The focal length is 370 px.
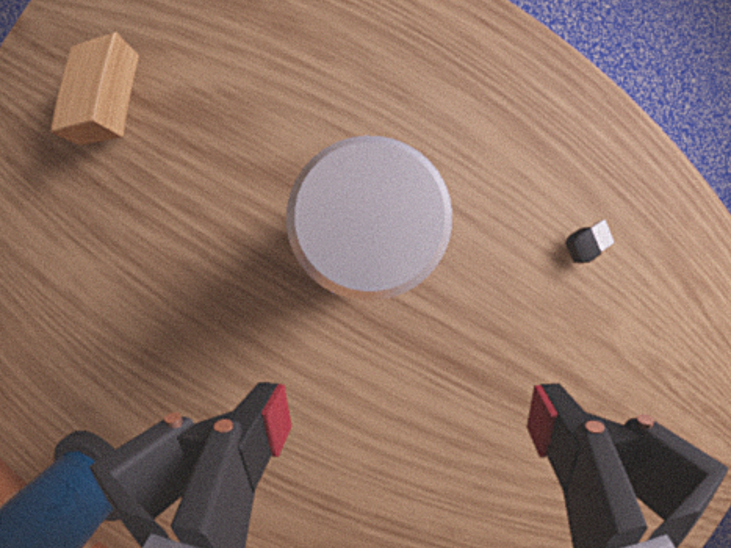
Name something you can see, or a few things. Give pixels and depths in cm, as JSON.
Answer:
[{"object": "plug", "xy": [589, 241], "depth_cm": 25.4}, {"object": "block", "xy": [96, 91], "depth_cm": 20.3}, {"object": "can", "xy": [368, 218], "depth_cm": 14.1}]

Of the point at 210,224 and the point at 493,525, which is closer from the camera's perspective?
the point at 210,224

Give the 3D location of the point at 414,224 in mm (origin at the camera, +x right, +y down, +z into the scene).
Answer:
(18, -19, 142)

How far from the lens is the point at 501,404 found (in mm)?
274

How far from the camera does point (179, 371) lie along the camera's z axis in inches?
10.19

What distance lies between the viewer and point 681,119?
109.2 centimetres

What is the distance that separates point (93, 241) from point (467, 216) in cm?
30.0

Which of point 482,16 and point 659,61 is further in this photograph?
point 659,61

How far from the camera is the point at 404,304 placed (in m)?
0.266

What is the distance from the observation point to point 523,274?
0.886 feet

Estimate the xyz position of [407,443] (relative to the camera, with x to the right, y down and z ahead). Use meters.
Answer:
(0.031, 0.133, 0.271)

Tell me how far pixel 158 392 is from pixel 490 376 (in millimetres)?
266

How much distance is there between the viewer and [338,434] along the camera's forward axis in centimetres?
26.7

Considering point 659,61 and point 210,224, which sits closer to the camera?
point 210,224

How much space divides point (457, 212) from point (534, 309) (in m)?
0.099

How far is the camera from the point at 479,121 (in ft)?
0.864

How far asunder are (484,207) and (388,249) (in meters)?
0.154

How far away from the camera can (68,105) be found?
0.202 m
